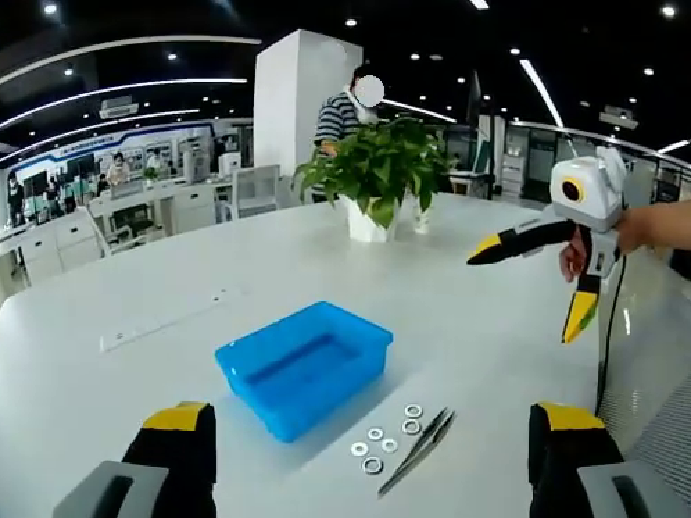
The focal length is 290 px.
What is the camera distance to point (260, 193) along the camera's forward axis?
2.667 m

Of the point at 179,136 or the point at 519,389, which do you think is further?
the point at 179,136

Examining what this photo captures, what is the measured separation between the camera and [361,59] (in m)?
3.290

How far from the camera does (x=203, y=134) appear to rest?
536.0cm

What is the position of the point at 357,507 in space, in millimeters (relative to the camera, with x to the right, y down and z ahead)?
(4, 196, 170)

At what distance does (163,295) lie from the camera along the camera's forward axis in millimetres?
513

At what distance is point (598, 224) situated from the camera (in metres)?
0.188

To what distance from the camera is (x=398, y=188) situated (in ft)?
2.269

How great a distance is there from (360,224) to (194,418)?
0.749 m

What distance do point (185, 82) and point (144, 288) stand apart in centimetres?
533.8

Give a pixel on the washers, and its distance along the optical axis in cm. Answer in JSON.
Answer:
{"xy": [389, 443], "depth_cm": 23.3}

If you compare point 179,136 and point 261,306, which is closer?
point 261,306

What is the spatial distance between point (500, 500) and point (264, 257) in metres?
0.675

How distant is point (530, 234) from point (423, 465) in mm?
263

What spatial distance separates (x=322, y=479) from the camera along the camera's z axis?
0.197 metres

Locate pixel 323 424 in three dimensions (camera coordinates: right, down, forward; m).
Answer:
(-0.024, 0.163, 0.258)

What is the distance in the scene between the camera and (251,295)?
0.521m

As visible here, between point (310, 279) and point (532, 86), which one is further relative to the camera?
point (532, 86)
